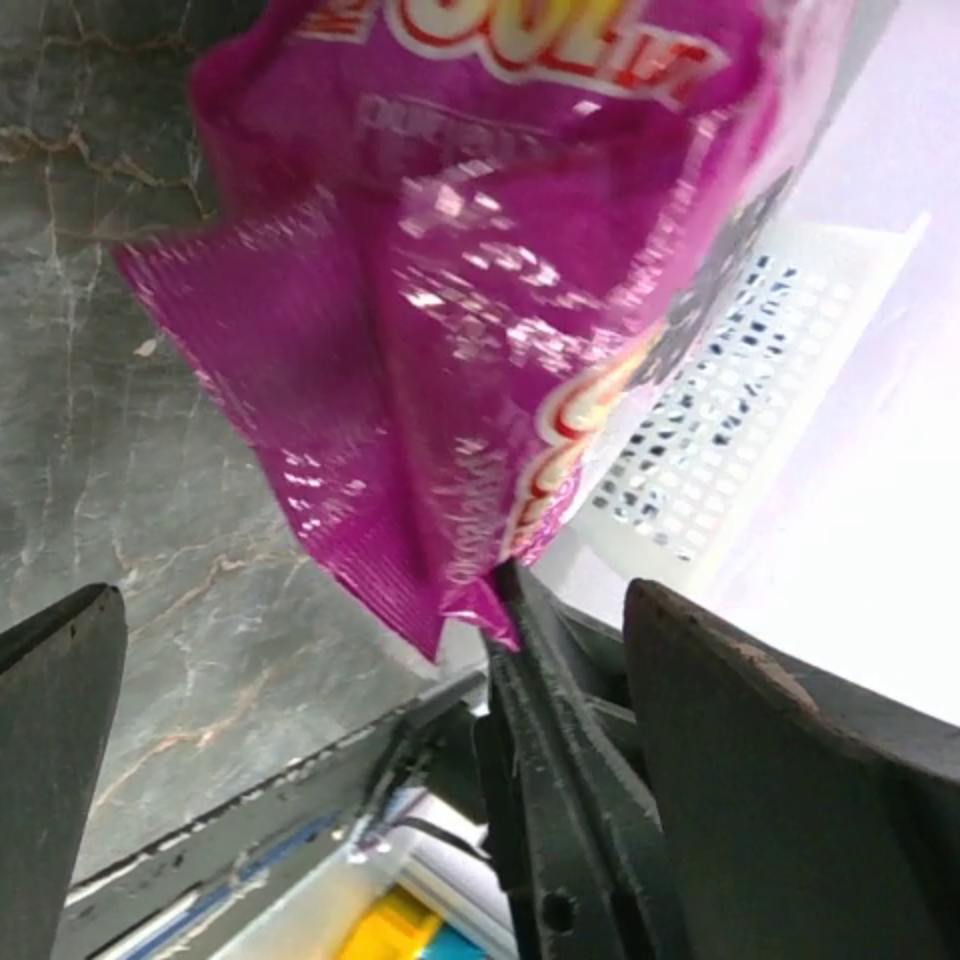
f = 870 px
> how far left-right is the purple grape bag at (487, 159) relative to the hand
I need it in cm. Return JSON. Count right as positive.
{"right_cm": 1.6}
> Quick check: fingertips to the purple grape bag, along the approach axis, how far in cm? Return JSON.
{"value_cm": 2.0}
